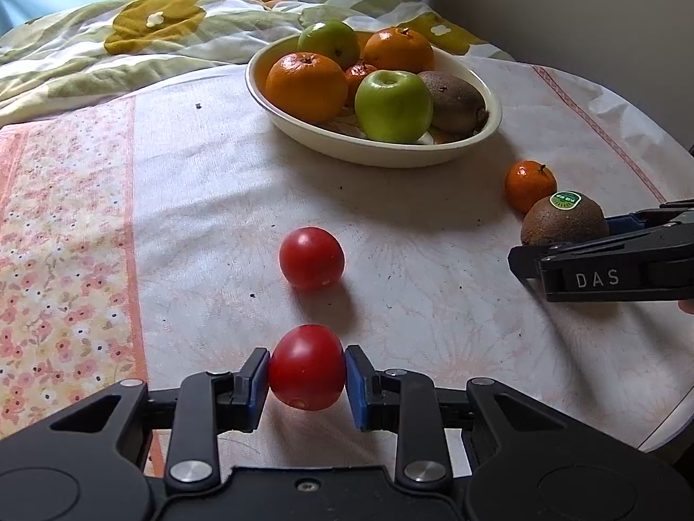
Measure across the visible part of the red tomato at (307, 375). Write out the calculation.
True span: about 3.2 cm
Opposite edges: (307, 324), (307, 411)
Span in pixels = 411 - 324 = 87 px
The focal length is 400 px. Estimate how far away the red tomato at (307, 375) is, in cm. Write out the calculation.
Depth = focal length * true span / span in pixels = 400 * 3.2 / 87 = 14.7 cm
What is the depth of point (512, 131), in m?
0.303
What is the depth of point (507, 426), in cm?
7.2
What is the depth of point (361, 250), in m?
0.219
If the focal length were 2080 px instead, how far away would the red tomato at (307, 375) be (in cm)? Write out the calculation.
Depth = focal length * true span / span in pixels = 2080 * 3.2 / 87 = 76.5 cm
